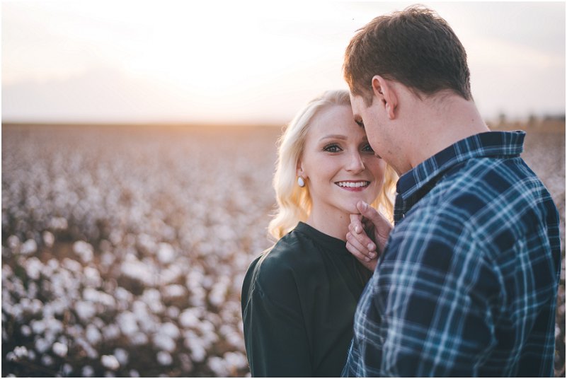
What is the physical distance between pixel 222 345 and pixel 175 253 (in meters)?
2.83

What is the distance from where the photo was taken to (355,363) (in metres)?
1.78

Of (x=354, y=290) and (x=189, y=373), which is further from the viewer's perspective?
(x=189, y=373)

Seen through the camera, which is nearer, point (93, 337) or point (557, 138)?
point (93, 337)

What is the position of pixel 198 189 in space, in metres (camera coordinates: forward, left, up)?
(14.37, 2.49, 0.01)

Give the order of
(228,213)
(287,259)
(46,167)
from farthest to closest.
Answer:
(46,167)
(228,213)
(287,259)

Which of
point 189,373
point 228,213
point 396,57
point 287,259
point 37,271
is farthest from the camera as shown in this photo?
point 228,213

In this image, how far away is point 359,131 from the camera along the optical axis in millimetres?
2455

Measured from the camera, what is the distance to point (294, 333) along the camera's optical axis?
6.96 ft

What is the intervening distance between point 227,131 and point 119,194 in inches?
2065

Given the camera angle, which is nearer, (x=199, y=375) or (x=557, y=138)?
(x=199, y=375)

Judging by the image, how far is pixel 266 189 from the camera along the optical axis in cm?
1539

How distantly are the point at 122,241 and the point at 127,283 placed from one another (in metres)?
1.91

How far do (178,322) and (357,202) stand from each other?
3.82 metres

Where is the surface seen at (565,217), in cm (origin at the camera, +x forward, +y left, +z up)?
(761, -439, -43)

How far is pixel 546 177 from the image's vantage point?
12.1 metres

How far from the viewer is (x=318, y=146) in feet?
8.34

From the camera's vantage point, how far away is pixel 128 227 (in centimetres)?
916

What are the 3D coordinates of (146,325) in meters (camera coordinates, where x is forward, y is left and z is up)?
(5.24, 1.47, -1.46)

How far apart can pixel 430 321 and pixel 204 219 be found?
367 inches

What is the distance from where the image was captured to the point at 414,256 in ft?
4.53

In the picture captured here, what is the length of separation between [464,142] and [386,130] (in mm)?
322

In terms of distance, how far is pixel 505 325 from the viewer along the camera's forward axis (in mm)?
1440
